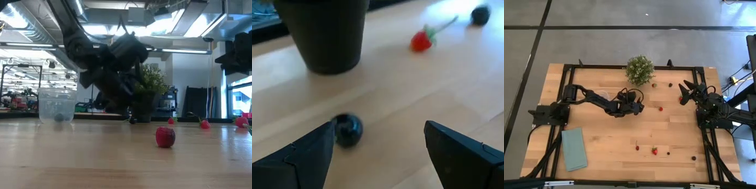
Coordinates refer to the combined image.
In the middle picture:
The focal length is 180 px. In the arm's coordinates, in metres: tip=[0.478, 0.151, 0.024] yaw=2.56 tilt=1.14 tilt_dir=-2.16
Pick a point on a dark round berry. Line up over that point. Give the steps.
Dark round berry: at (346, 130)
Going straight down, the gripper lands at: (373, 150)
Error right in the image ≈ -0.019 m
Error up in the image ≈ 0.009 m
Image right, in the arm's axes = (cos(yaw), sin(yaw)) = (cos(2.56), sin(2.56)) = (-0.836, 0.549)
Image up, in the arm's axes = (-sin(yaw), cos(yaw)) = (-0.549, -0.836)
Move = error right × image right + error up × image up = -0.019 × (-0.836, 0.549) + 0.009 × (-0.549, -0.836) = (0.011, -0.018) m
Target = tip + move = (0.478, 0.151) + (0.011, -0.018) = (0.489, 0.133) m
Length of the move = √(0.011² + (-0.018)²) = 0.021 m
Already lined up (within 0.02 m)? 0.021 ≥ 0.02, so no
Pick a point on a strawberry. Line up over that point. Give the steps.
Strawberry: at (420, 41)
Going straight down, the gripper lands at: (373, 150)
Error right in the image ≈ 0.066 m
Error up in the image ≈ 0.140 m
Image right, in the arm's axes = (cos(yaw), sin(yaw)) = (cos(2.56), sin(2.56)) = (-0.836, 0.549)
Image up, in the arm's axes = (-sin(yaw), cos(yaw)) = (-0.549, -0.836)
Move = error right × image right + error up × image up = 0.066 × (-0.836, 0.549) + 0.140 × (-0.549, -0.836) = (-0.132, -0.081) m
Target = tip + move = (0.478, 0.151) + (-0.132, -0.081) = (0.346, 0.070) m
Length of the move = √((-0.132)² + (-0.081)²) = 0.155 m
Already lined up (within 0.02 m)? 0.155 ≥ 0.02, so no
